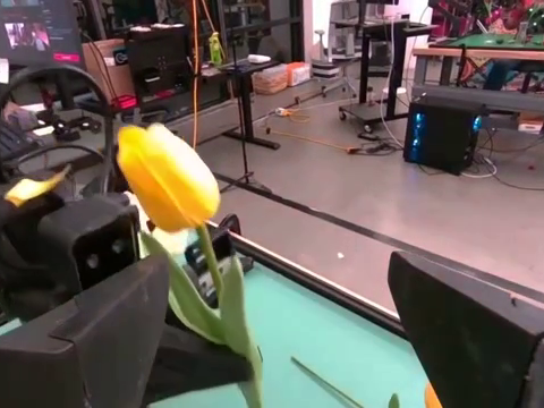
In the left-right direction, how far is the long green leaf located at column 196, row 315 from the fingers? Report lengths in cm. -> left by 3.9 cm
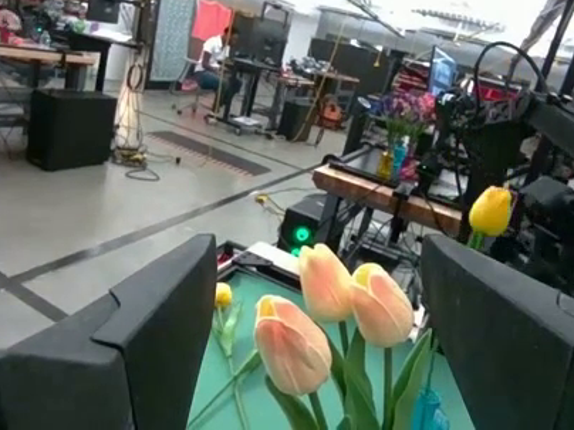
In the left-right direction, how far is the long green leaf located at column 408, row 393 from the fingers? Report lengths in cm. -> right by 6.4 cm
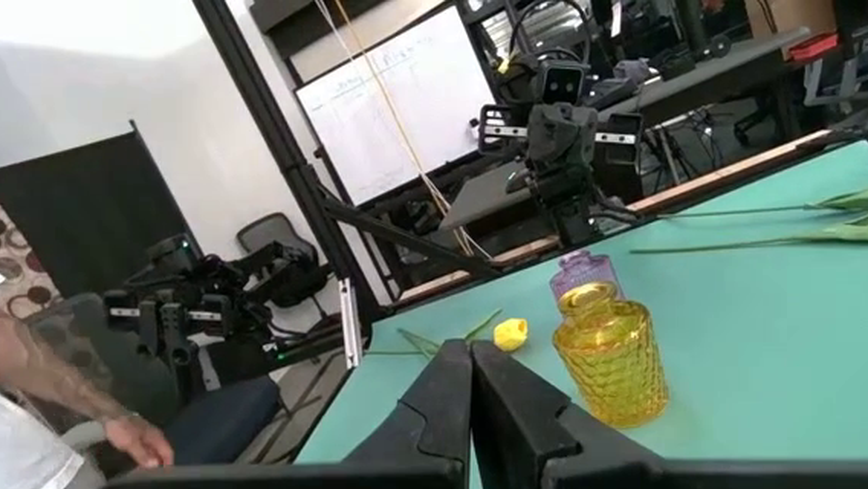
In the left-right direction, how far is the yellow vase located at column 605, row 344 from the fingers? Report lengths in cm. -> right by 11.6 cm
